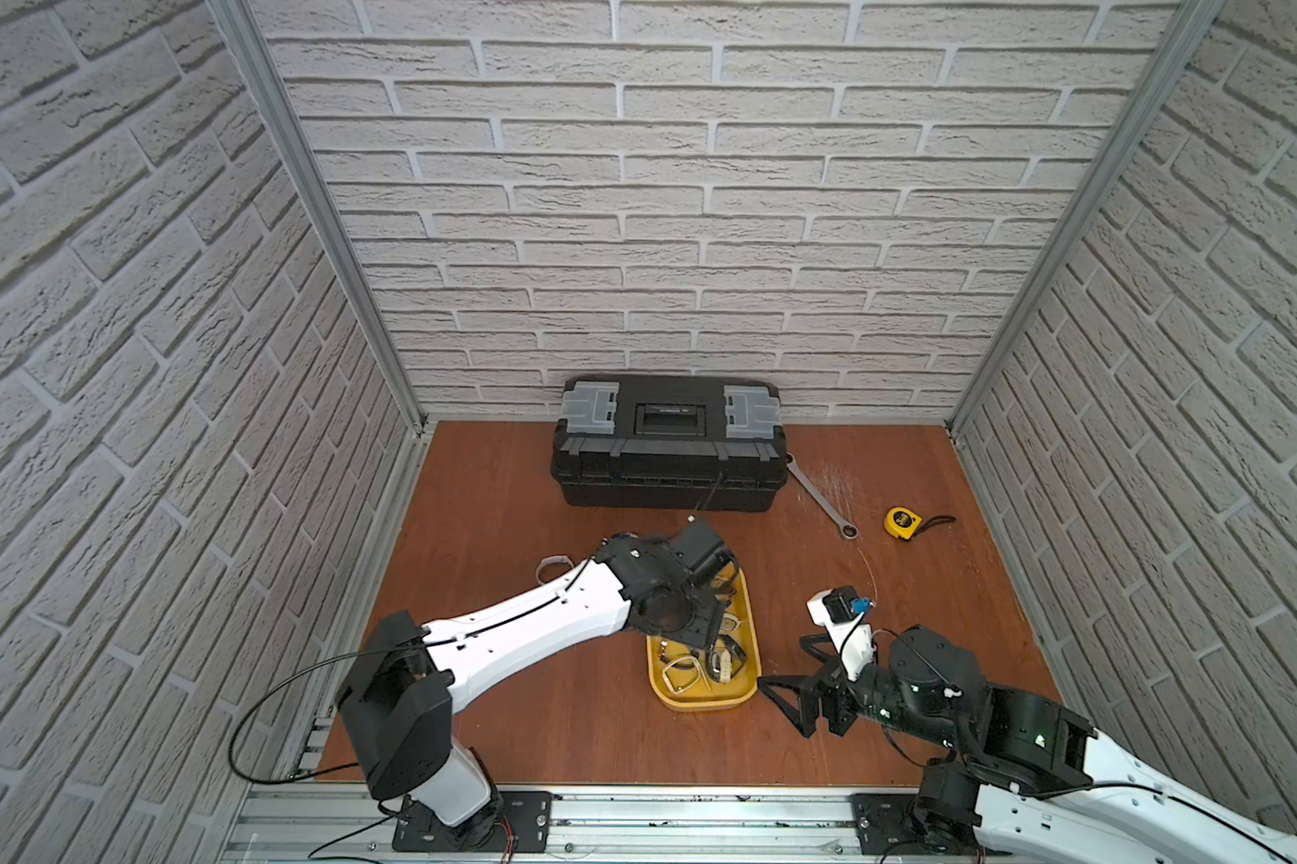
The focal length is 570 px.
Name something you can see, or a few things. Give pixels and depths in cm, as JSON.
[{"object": "silver combination wrench", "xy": [848, 531], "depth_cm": 105.4}]
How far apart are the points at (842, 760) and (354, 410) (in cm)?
99.3
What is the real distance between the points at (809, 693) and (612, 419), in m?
0.568
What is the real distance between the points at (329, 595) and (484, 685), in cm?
64.7
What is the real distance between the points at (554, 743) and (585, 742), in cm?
4.5
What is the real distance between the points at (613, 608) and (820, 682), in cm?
24.3
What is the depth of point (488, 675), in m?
0.461
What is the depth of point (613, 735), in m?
0.831
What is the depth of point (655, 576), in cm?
56.4
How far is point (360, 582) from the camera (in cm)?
103.8
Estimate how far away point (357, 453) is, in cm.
103.6
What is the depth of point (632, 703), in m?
0.861
